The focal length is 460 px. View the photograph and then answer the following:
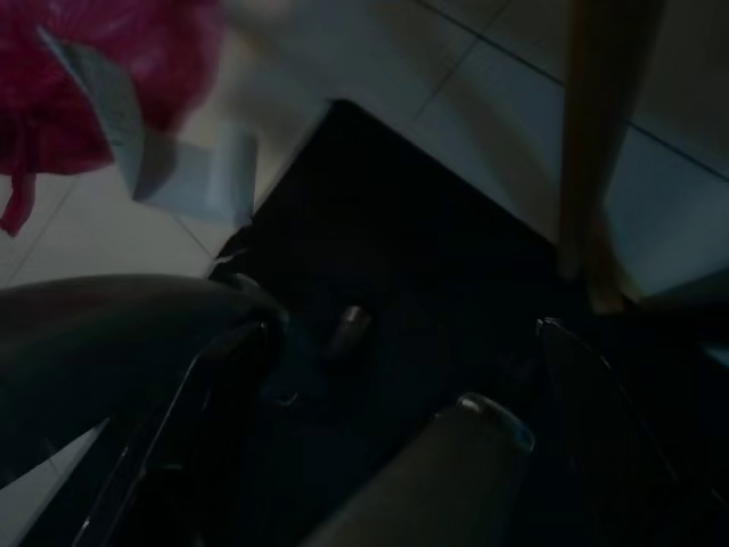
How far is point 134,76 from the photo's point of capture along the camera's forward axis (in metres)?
0.332

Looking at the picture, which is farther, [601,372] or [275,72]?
[275,72]

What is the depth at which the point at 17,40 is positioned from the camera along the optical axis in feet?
0.881

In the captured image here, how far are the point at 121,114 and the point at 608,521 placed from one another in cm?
31.3

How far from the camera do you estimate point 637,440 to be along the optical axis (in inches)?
2.85

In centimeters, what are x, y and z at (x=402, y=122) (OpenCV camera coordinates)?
(6.7, -24.5, 77.3)

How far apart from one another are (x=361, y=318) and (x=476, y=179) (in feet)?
0.901

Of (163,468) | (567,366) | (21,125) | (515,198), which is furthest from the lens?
(515,198)

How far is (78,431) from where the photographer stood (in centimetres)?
18.1

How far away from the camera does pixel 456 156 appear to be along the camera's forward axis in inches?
28.51

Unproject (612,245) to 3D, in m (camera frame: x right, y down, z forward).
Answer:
(0.332, -0.030, 0.609)

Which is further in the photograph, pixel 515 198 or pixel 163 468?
pixel 515 198

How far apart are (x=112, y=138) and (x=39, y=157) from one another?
0.074 meters

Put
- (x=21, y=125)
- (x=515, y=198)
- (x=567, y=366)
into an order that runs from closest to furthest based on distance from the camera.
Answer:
(x=567, y=366), (x=21, y=125), (x=515, y=198)

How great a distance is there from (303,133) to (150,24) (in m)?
0.511

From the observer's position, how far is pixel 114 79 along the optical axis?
285mm

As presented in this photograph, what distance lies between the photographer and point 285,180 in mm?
809

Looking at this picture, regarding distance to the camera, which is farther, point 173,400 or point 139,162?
point 139,162

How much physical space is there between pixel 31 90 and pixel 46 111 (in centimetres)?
1.5

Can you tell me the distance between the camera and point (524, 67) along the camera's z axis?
2.391 ft

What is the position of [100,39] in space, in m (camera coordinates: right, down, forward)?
(-0.176, -0.154, 0.308)

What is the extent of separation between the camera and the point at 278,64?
890mm

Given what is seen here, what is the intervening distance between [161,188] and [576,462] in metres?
0.297
